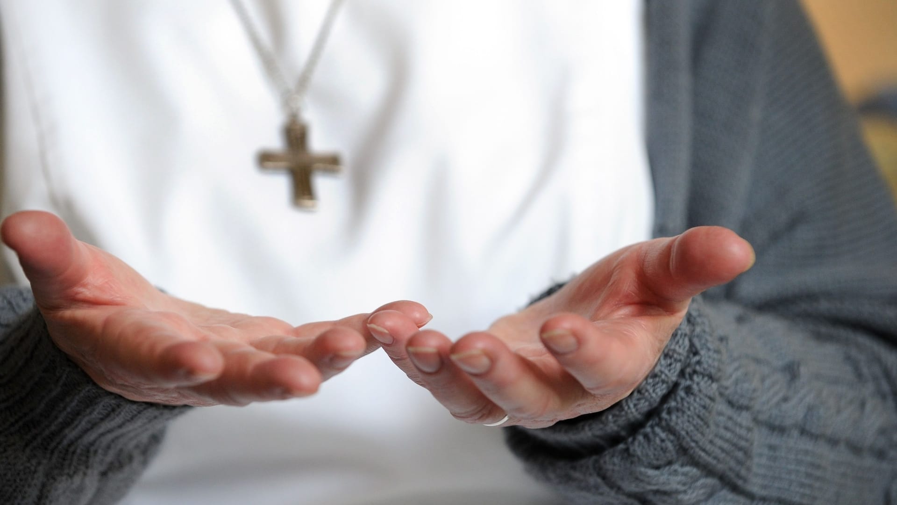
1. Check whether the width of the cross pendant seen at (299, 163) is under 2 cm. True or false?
False
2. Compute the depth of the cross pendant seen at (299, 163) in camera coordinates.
50.8 cm
